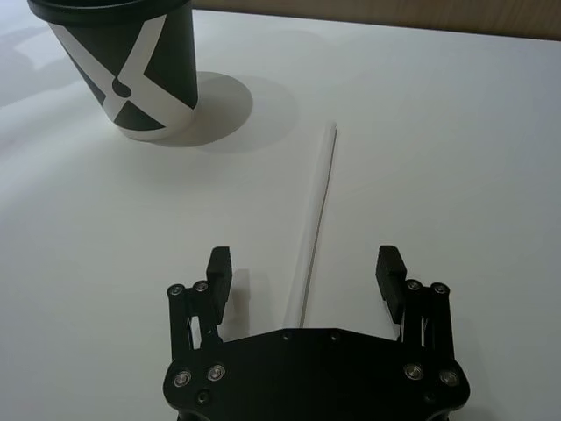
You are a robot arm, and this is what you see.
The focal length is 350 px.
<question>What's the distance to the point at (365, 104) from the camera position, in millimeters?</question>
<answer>273</answer>
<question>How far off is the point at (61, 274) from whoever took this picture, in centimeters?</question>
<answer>18.4</answer>
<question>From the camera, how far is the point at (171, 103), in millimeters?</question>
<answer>227</answer>
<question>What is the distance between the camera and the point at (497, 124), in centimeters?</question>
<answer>26.4</answer>
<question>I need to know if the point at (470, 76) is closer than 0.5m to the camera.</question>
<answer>Yes</answer>
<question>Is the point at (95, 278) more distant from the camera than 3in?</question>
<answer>Yes</answer>
